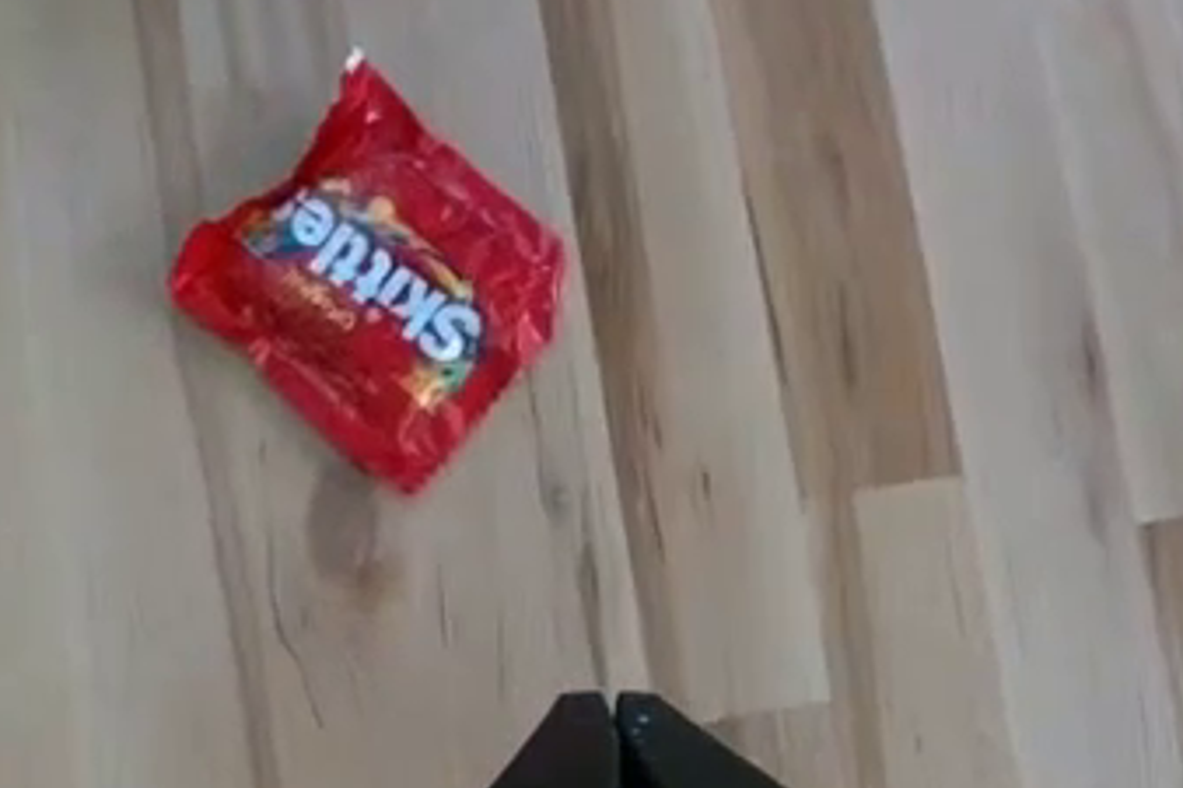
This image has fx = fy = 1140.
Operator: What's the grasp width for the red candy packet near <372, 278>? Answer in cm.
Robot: About 6.9 centimetres.
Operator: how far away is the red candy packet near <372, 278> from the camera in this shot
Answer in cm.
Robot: About 25.9 centimetres.
